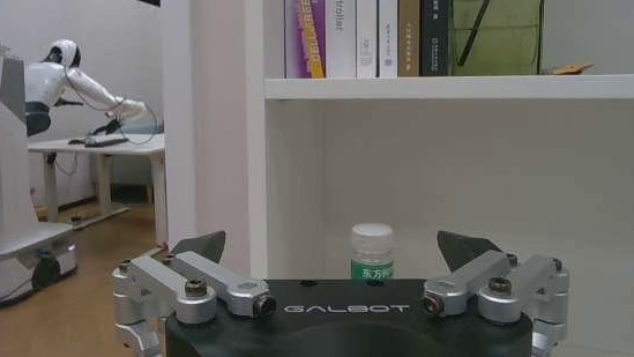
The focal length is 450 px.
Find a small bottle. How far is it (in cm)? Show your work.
Pixel: (372, 239)
Edge pixels: (353, 251), (392, 251)
Size in the image = 392 - 353 = 39 px
Real size ≈ 3.5 cm
Distance = focal length * real size / size in the image = 450 * 3.5 / 39 = 40.4 cm
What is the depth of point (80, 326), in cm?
205.5
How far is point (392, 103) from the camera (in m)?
0.61
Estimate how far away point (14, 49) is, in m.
3.62
